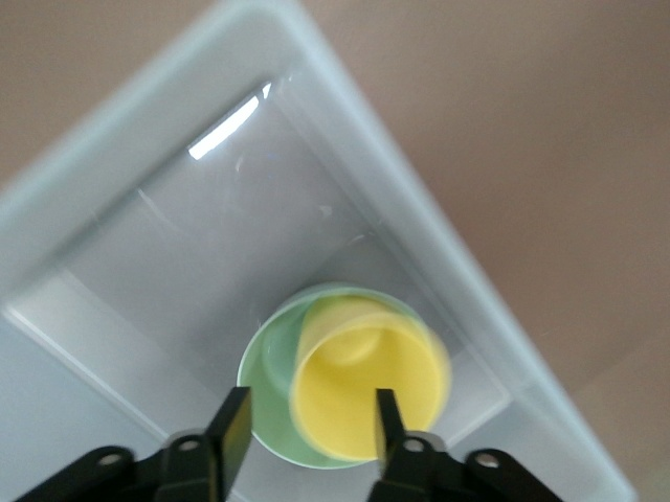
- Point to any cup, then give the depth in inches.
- (366, 389), 9.2 inches
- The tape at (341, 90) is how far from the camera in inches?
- I don't see any tape in this image.
